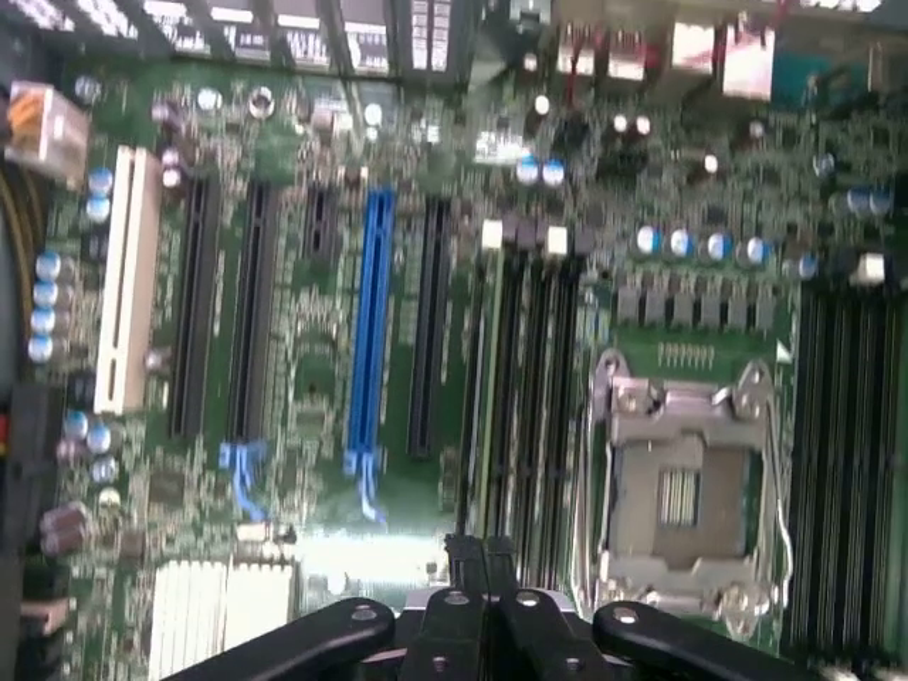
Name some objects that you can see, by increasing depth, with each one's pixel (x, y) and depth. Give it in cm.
white expansion slot: [129, 278], 18.2 cm
silver heatsink: [202, 610], 18.7 cm
blue expansion slot: [362, 450], 19.0 cm
black expansion slot: [199, 270], 19.0 cm
black memory slot: [321, 210], 19.1 cm
black expansion slot: [258, 267], 19.5 cm
green motherboard: [322, 341], 19.9 cm
black memory slot: [433, 297], 19.9 cm
black expansion slot: [470, 436], 20.1 cm
black memory slot: [501, 410], 20.1 cm
black memory slot: [563, 308], 20.2 cm
black memory slot: [531, 396], 20.2 cm
black expansion slot: [843, 475], 20.8 cm

